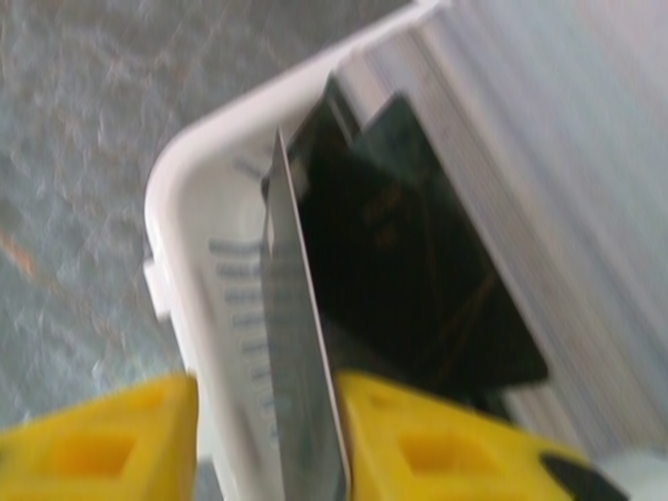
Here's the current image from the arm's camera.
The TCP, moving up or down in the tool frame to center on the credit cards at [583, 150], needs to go 4.1cm up.
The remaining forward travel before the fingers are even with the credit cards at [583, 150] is 1.5cm.
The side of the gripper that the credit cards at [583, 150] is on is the right.
